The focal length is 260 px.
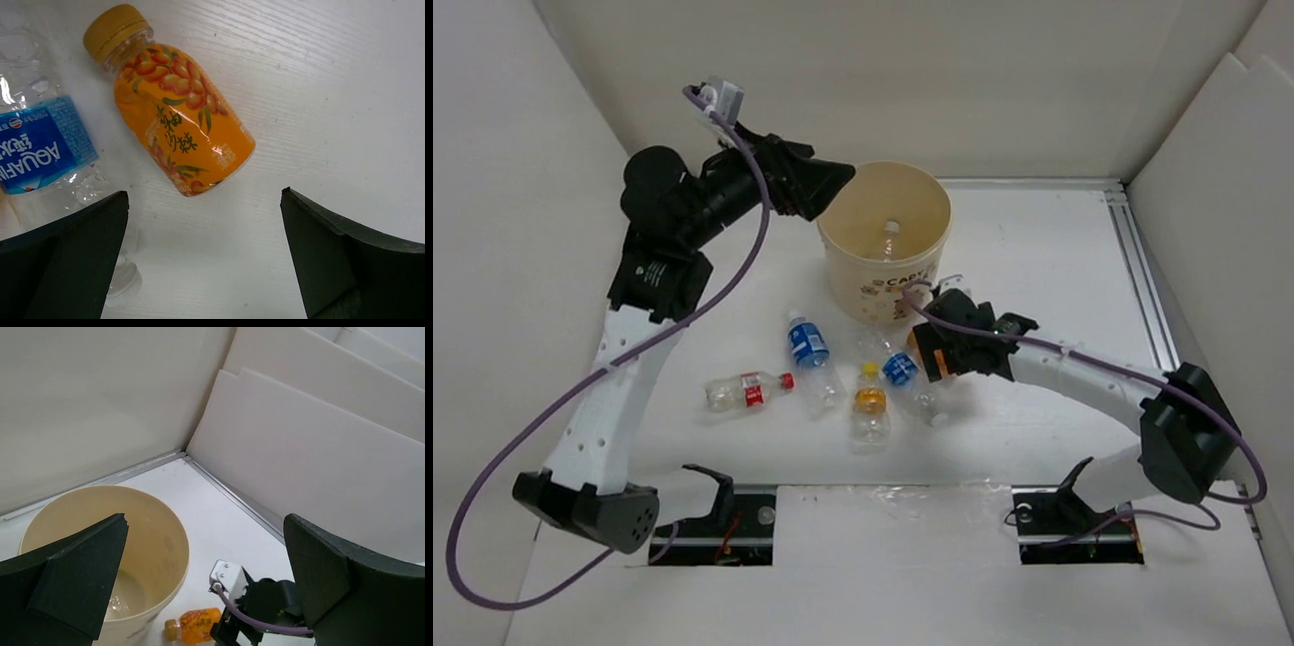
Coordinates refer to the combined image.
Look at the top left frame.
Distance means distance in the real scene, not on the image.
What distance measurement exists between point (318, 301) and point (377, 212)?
0.658 ft

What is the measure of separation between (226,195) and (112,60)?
0.135 meters

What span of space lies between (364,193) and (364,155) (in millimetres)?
38

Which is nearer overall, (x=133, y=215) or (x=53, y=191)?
(x=53, y=191)

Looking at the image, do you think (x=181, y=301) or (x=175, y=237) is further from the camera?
(x=181, y=301)

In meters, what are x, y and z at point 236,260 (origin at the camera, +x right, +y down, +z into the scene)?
(0.022, 0.094, 0.249)

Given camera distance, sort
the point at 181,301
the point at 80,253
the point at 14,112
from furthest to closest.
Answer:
the point at 181,301 > the point at 14,112 > the point at 80,253

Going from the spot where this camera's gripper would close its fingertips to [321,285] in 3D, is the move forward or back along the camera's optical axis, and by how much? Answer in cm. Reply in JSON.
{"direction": "back", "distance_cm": 5.5}

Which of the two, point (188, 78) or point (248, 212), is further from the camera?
point (248, 212)

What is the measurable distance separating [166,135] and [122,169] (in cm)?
7.6

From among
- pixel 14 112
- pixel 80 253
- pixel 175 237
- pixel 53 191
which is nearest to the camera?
pixel 80 253

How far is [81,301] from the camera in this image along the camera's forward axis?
0.317 feet

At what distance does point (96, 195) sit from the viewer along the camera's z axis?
19.5 cm

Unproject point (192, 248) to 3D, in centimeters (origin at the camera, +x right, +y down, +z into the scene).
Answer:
(-1.9, 7.9, 23.8)

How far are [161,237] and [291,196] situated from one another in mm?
142

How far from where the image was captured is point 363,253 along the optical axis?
66 millimetres

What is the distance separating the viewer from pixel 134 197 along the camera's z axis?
0.216 metres

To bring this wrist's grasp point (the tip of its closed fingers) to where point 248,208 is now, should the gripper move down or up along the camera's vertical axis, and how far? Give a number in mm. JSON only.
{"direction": "down", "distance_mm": 23}

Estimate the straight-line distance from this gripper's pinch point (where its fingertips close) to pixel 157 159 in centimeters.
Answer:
4.2

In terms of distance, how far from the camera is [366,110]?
0.223m

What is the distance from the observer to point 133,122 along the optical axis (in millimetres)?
165

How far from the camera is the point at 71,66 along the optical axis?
0.183 m

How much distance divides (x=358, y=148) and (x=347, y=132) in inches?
0.81

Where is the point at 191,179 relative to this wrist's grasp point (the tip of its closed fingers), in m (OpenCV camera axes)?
(-0.008, -0.009, 0.007)

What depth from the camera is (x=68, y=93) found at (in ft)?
0.614

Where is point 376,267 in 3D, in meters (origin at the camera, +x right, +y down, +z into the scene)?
(0.038, 0.025, 0.061)

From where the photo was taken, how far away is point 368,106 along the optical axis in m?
0.223
